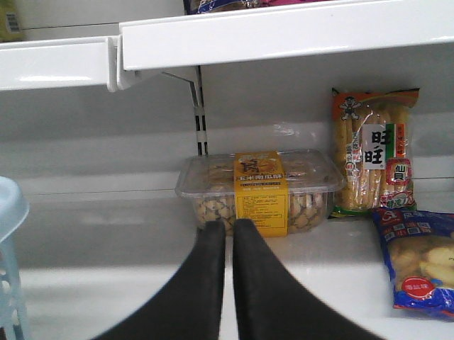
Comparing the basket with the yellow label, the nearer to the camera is the basket.
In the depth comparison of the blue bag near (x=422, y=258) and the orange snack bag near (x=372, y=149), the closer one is the blue bag.
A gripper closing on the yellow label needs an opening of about 3 inches.
